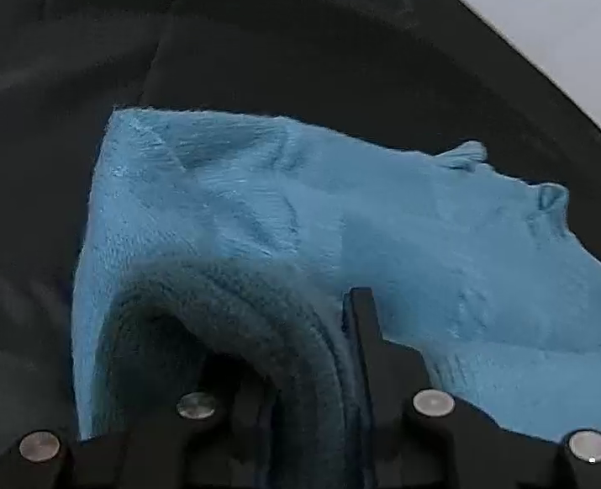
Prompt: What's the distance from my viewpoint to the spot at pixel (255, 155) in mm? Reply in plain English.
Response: Its depth is about 178 millimeters.

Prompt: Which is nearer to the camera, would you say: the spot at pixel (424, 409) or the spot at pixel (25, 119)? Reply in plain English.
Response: The spot at pixel (424, 409) is in front.

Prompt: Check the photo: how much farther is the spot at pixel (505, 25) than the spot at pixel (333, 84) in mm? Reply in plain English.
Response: By about 630 millimeters.

